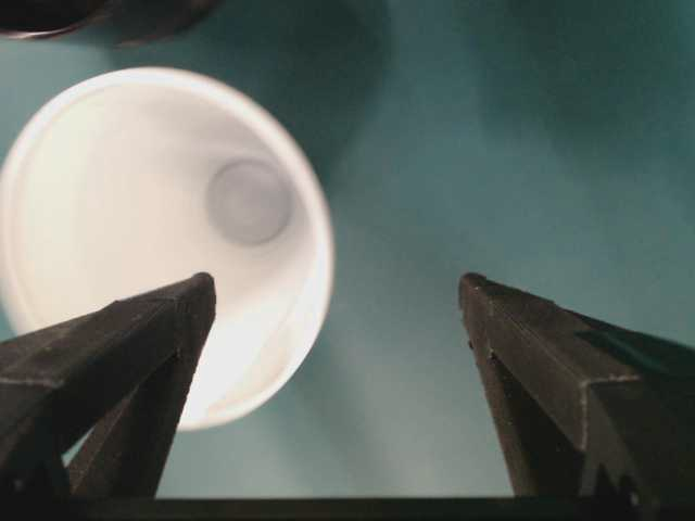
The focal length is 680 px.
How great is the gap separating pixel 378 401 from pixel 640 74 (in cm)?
13.5

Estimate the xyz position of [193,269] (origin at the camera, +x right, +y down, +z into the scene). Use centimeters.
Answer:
(-5.6, -0.8, 22.9)

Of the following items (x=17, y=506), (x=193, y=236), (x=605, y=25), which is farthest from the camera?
(x=193, y=236)

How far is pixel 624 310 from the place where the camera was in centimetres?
22.0

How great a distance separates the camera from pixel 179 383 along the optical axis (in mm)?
111

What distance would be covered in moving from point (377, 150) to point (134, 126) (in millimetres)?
78

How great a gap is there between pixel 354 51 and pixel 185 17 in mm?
51

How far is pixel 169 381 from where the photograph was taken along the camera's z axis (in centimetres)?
10.7

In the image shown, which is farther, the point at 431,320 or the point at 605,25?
the point at 431,320

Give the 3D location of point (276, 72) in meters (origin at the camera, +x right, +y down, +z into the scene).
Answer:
(-0.027, -0.070, 0.214)

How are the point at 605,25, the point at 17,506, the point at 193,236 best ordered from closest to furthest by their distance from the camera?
the point at 17,506 → the point at 605,25 → the point at 193,236

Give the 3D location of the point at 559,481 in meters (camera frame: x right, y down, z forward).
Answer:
(0.027, 0.026, 0.093)

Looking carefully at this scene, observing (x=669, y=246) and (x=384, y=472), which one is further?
(x=384, y=472)

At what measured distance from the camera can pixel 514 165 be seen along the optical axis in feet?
0.699

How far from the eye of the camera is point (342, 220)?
0.223 meters

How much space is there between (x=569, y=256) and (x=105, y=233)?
0.153 metres

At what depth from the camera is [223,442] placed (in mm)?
251

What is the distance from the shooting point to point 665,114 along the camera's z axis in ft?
0.671

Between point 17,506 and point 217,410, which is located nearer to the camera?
point 17,506

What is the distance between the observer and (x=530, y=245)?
21.8cm

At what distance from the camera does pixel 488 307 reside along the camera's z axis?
4.15 inches

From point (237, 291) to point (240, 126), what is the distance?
0.054m

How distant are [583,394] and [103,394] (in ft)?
0.174
